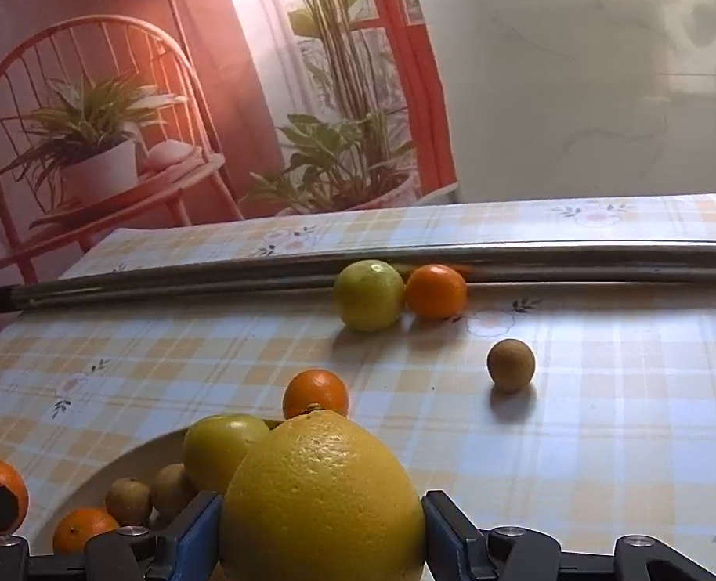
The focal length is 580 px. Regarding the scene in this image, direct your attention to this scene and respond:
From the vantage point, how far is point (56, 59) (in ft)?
2.830

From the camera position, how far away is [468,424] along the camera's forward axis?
0.987 ft

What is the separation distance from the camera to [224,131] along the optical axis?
41.82 inches

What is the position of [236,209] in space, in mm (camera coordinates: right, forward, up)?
(-236, 1131, 163)

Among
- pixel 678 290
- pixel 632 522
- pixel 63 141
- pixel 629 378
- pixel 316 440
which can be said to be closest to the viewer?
pixel 316 440

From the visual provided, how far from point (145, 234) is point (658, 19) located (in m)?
1.232

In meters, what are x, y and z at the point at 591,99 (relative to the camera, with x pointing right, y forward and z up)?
(0.576, 1.320, 0.486)

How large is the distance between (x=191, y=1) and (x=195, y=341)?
2.537 ft

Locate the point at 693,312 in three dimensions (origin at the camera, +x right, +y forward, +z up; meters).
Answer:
(0.213, 0.327, -0.008)

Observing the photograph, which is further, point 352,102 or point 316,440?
point 352,102

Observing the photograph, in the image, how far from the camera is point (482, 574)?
0.296 feet

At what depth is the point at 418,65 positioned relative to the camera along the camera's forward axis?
46.70 inches

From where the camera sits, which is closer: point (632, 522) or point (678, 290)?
point (632, 522)

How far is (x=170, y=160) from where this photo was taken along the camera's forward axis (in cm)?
102.7

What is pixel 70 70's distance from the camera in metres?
0.881

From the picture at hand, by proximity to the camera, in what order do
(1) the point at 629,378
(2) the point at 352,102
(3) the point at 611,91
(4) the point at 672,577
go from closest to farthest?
(4) the point at 672,577, (1) the point at 629,378, (2) the point at 352,102, (3) the point at 611,91

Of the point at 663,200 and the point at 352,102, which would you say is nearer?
the point at 663,200

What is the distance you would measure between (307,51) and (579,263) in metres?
0.869

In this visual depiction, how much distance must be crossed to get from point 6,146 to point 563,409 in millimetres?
983

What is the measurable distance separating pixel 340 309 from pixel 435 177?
982mm

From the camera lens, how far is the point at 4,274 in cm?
95.1

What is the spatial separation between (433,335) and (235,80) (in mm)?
833

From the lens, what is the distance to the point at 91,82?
0.907 m
